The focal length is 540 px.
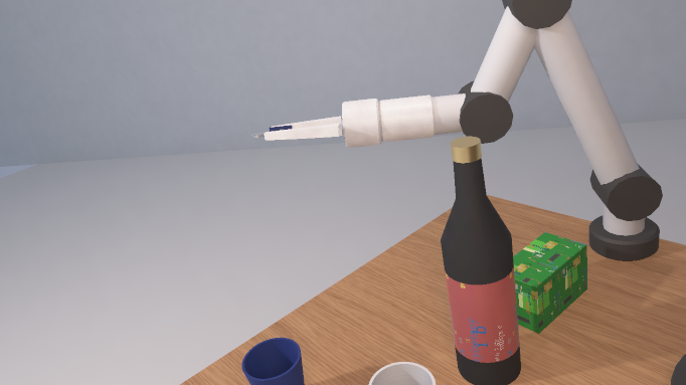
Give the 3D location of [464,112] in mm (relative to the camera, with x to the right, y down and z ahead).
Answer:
(167, -111, 754)

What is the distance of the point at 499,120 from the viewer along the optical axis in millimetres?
755

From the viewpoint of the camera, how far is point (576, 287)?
2.476 feet

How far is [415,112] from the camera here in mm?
770

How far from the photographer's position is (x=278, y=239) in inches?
95.79

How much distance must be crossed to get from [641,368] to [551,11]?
1.433ft

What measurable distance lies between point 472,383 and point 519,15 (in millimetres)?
457

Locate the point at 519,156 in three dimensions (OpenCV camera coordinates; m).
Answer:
(0.880, -0.180, 2.739)

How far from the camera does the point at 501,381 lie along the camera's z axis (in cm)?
64.5

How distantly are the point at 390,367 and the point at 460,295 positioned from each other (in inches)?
4.44

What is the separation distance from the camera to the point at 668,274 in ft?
2.538

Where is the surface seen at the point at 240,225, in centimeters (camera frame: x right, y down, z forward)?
(-50.3, 16.3, 263.6)

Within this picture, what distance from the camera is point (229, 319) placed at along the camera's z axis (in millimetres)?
1957

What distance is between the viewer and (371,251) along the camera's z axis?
7.187 ft

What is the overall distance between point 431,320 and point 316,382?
0.188 meters

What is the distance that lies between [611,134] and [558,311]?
25.1cm

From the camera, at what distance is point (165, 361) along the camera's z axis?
5.932 feet
